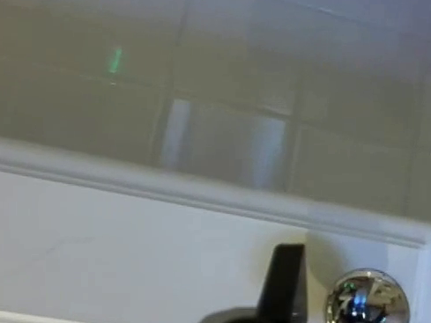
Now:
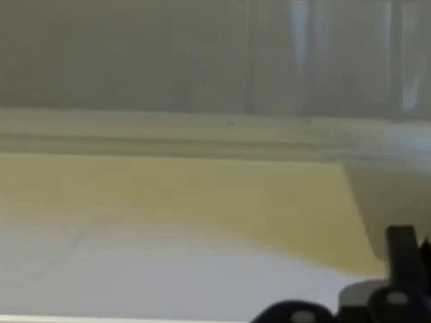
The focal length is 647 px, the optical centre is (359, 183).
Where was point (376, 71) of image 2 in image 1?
[267, 178]
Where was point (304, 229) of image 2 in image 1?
[235, 267]
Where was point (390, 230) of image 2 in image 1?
moved
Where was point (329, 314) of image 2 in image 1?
on the gripper
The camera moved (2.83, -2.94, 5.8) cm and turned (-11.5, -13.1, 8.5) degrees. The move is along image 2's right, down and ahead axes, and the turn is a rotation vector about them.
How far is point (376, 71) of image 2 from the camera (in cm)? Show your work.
Match in image 1: (267, 178)
Lens distortion: small
Corrected for the turn = (267, 178) rotated by (11.5, 13.1, -8.5) degrees = (406, 49)
Shift in x = 406 - 376 = 30 px
Pixels from centre = 406 - 359 = 47 px
Depth = (focal length * move right - pixels from centre * move ahead) / shift = (647 * 2.83 - 47 * 5.8) / 30 = (1831.01 - 272.6) / 30 = 1558.41 / 30 = 51.9 cm
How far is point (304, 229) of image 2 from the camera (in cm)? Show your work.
Match in image 1: (235, 267)
Lens distortion: small
Corrected for the turn = (235, 267) rotated by (11.5, 13.1, -8.5) degrees = (389, 142)
Shift in y = 142 - 229 = -87 px
Pixels from centre = 142 - 183 = -41 px
Depth = (focal length * move down - pixels from centre * move ahead) / shift = (647 * (-2.94) - (-41) * 5.8) / (-87) = (-1902.18 - (-237.8)) / (-87) = -1664.38 / (-87) = 19.1 cm
